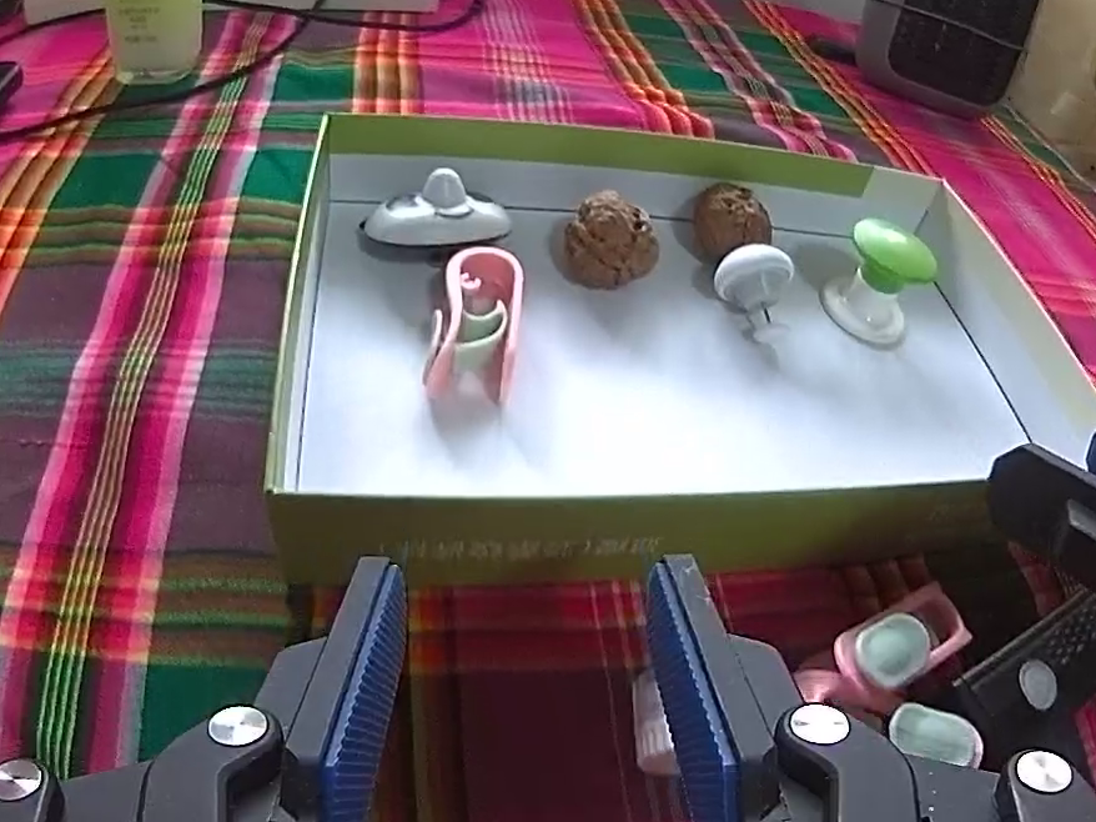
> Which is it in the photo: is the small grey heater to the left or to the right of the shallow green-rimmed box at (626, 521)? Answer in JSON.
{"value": "right"}
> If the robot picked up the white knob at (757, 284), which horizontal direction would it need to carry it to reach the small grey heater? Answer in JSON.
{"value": "right"}
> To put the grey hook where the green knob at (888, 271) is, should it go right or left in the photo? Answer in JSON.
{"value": "right"}
